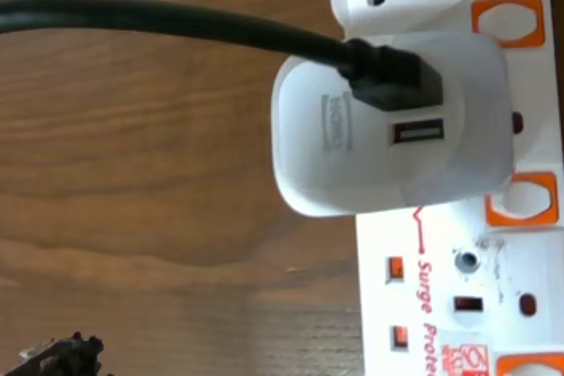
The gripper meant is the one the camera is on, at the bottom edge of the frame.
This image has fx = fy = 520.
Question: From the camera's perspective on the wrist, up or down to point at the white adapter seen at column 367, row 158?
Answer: The gripper should go up.

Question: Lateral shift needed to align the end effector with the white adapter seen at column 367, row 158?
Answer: It comes to 0.010 meters right.

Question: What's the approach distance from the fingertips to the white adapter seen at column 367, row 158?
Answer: I'd say 0.055 meters.

